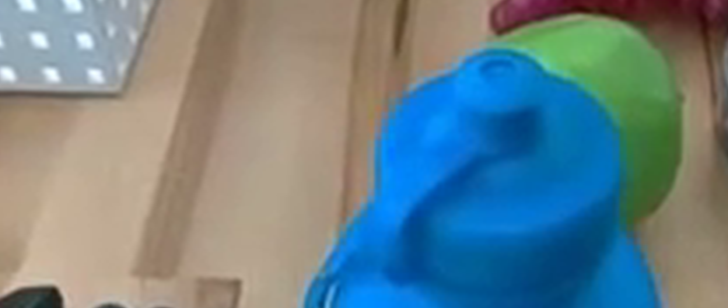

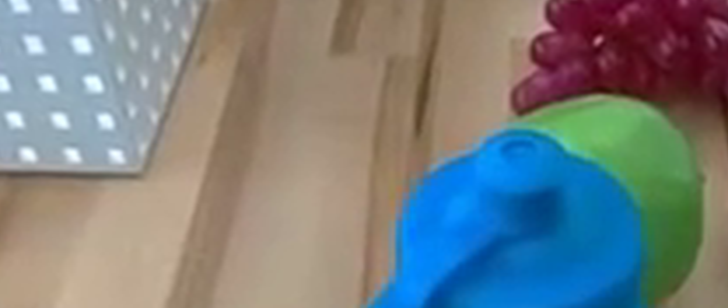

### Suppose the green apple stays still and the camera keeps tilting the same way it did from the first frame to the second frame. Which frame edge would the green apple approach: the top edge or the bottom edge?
The bottom edge.

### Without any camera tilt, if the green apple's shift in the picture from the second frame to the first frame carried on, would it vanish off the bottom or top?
Top.

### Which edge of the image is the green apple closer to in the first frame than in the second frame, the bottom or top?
Top.

